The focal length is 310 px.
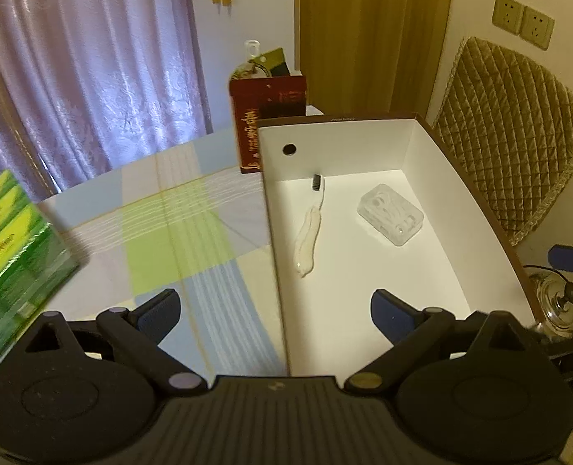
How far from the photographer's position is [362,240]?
410 millimetres

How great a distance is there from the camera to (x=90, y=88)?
1.027 metres

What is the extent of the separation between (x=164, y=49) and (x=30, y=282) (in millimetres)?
1150

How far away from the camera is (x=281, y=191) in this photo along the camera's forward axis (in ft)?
1.525

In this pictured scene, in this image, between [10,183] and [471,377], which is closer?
[471,377]

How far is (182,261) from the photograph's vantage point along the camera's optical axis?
393 millimetres

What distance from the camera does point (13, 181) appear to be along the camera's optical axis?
0.356m

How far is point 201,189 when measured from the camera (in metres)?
0.474

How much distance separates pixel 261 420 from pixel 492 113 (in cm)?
83.6

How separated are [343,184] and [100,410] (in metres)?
0.461

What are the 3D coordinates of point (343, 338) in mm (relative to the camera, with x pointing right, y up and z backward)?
(64, -119, -329)

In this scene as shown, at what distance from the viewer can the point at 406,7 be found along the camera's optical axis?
21.49 inches

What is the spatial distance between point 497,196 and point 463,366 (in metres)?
0.814

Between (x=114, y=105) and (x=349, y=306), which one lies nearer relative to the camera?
(x=349, y=306)

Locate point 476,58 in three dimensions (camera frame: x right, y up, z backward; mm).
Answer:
(484, 429, -573)

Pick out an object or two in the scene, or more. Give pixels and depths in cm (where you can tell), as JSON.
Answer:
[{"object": "toothbrush", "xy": [310, 227], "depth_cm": 41.1}, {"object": "clear plastic case", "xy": [391, 214]}, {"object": "white-lined box", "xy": [484, 219], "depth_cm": 29.9}, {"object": "red gift bag", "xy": [266, 98], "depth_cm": 38.5}, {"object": "table", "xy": [182, 219], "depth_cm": 43.7}]

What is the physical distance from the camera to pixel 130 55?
1009 millimetres
